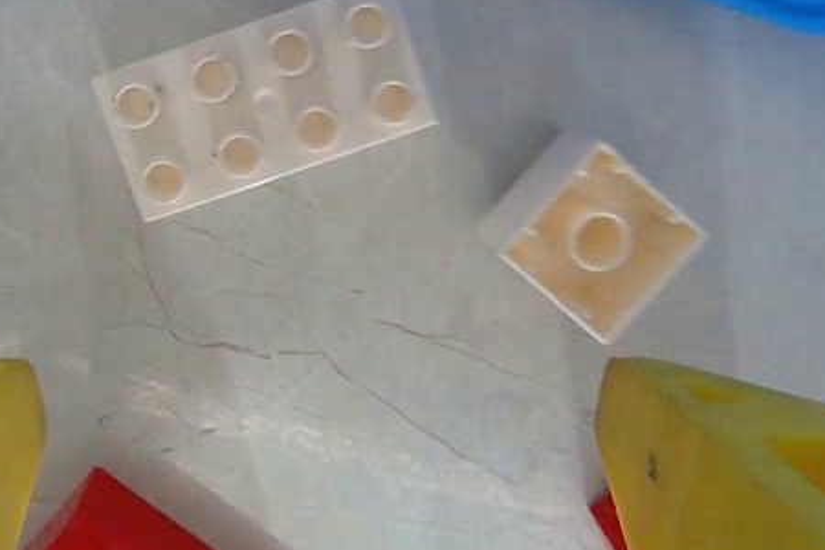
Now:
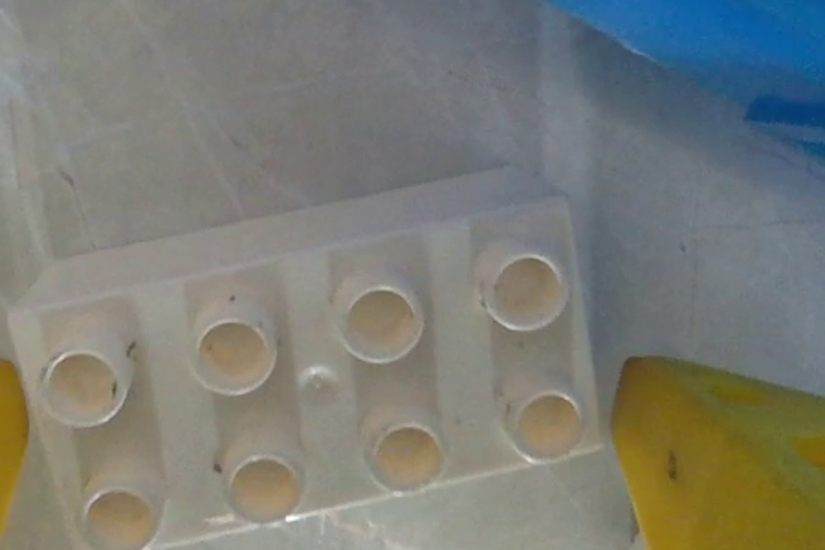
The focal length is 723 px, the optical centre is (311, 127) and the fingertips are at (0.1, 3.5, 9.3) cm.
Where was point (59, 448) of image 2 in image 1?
[125, 145]
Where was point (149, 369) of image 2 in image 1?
[170, 97]
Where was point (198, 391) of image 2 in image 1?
[198, 107]
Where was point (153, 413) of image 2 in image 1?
[174, 123]
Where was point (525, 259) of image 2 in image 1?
[364, 7]
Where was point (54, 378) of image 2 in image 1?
[119, 102]
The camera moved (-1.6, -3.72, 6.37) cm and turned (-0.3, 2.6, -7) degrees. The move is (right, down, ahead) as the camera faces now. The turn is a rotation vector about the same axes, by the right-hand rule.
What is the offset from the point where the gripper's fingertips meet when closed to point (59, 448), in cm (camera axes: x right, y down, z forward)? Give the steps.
In image 1: (125, 145)
Lens distortion: small
Corrected for the turn = (125, 145) rotated by (0.3, -2.6, 7) degrees = (89, 116)
Parallax in y = 116 - 448 = -332 px
Pixels from centre = 116 - 127 = -11 px
Depth = (focal length * move down - pixels from centre * move ahead) / parallax = (723 * (-3.72) - (-11) * 6.37) / (-332) = (-2689.56 - (-70.07)) / (-332) = -2619.49 / (-332) = 7.9 cm
Right of the camera = (x - centre x) * depth / focal length = (59 - 311) * 7.9 / 723 = -2.8 cm
Down from the camera = (y - centre y) * depth / focal length = (448 - 127) * 7.9 / 723 = 3.5 cm
From the fingertips = (right, down, depth) - fingertips = (-2.8, 3.5, 7.9) - (0.1, 3.5, 9.3) = (-2.9, 0.0, -1.4) cm
If I closed now, would that point be between the fingertips? maybe
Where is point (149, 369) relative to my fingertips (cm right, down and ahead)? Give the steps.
In image 1: (170, 97)
Lens distortion: small
Corrected for the turn = (170, 97) rotated by (0.3, -2.6, 7) degrees = (141, 74)
Parallax in y = 74 - 369 = -295 px
Pixels from centre = 74 - 127 = -53 px
Depth = (focal length * move down - pixels from centre * move ahead) / parallax = (723 * (-3.72) - (-53) * 6.37) / (-295) = (-2689.56 - (-337.61)) / (-295) = -2351.95 / (-295) = 8.0 cm
Right of the camera = (x - centre x) * depth / focal length = (149 - 311) * 8.0 / 723 = -1.8 cm
Down from the camera = (y - centre y) * depth / focal length = (369 - 127) * 8.0 / 723 = 2.7 cm
From the fingertips = (right, down, depth) - fingertips = (-1.8, 2.7, 8.0) - (0.1, 3.5, 9.3) = (-1.9, -0.8, -1.3) cm
If I closed now, would that point be between the fingertips? maybe
